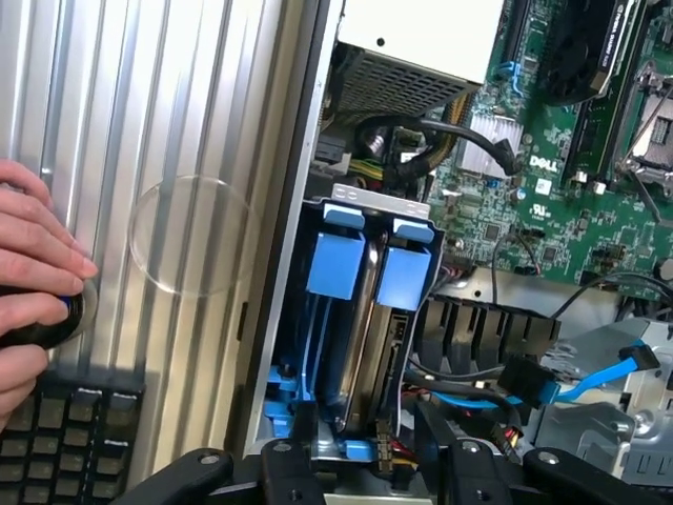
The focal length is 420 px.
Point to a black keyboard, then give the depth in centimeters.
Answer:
(74,430), 29.1 centimeters

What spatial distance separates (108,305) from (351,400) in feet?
0.73

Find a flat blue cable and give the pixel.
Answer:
(605, 374)

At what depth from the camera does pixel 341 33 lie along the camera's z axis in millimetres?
153

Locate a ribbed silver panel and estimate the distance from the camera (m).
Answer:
(158, 138), 0.305 m

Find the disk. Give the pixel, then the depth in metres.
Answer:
(369, 316), 0.190 metres

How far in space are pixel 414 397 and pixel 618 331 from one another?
0.551ft

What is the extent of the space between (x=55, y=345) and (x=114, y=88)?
7.35 inches

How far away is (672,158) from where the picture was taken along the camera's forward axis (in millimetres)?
360

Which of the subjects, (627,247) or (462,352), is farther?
(627,247)

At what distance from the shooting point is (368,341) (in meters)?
0.19

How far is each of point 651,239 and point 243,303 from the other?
1.201 ft

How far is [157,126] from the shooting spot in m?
0.30

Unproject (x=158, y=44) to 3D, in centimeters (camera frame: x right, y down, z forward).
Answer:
(-12.8, -15.3, 29.5)

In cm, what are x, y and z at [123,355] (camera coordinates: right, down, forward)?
(-16.7, 7.7, 32.4)

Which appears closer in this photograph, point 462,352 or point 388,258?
point 388,258

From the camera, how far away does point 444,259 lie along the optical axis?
331 mm

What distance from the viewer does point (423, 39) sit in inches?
6.28

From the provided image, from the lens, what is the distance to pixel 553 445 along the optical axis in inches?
10.50

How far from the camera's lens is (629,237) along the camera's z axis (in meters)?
0.37

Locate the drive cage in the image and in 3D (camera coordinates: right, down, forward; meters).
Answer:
[380,199], at (0.019, -0.025, 0.176)

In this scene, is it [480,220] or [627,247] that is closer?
[480,220]
